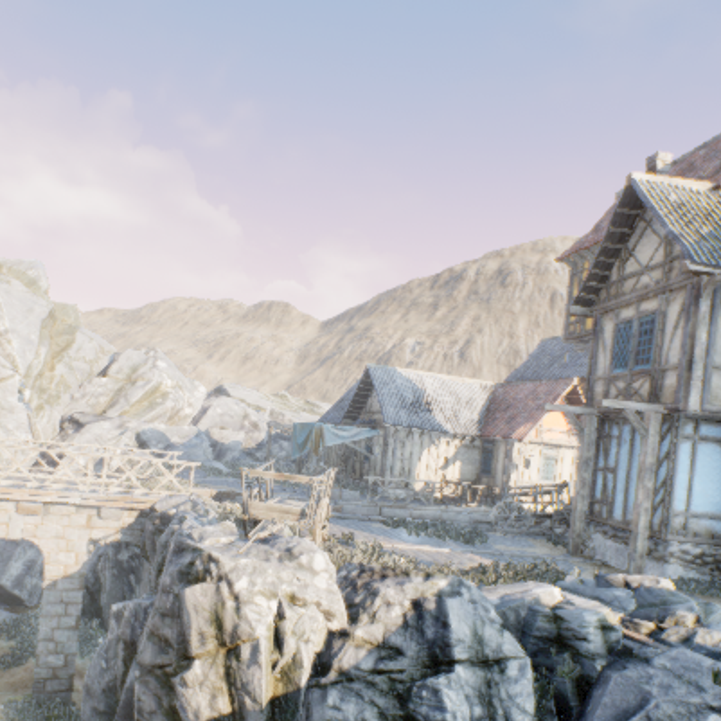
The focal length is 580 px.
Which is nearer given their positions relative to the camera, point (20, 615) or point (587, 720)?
point (587, 720)

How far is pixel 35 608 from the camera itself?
2379 centimetres

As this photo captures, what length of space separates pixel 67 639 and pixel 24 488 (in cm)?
464

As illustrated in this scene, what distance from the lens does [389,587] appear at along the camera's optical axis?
30.1 feet

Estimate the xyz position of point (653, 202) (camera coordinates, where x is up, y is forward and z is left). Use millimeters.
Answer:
(3673, 15695, -6948)

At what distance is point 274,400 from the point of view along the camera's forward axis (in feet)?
177

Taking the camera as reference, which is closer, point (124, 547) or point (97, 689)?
point (97, 689)

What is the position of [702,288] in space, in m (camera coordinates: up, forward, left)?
(1.44, 14.19, -7.41)

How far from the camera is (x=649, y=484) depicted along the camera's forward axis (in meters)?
14.2

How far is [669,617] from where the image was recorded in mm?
9237

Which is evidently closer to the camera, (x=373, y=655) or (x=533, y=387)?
(x=373, y=655)

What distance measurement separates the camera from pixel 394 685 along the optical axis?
8.02 m

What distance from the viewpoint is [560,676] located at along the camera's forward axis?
8.61 metres

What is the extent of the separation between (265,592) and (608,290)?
13.4 m

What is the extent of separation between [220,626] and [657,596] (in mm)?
7412

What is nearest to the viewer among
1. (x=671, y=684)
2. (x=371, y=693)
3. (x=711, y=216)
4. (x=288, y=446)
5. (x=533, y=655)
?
(x=671, y=684)

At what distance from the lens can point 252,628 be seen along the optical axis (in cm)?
853

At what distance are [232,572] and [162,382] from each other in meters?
30.6

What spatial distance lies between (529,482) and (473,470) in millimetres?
2779

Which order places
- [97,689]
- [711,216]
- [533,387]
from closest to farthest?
[97,689] → [711,216] → [533,387]

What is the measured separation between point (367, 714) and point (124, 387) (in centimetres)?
3293

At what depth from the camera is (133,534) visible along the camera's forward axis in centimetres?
1611

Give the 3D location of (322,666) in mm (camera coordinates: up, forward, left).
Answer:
(-4761, 8404, 590)
